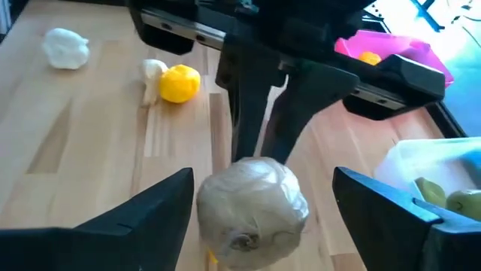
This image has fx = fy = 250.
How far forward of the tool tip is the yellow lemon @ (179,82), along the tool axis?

25 centimetres.

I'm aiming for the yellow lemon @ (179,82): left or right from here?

Left.

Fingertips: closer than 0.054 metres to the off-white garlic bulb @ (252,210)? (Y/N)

Y.

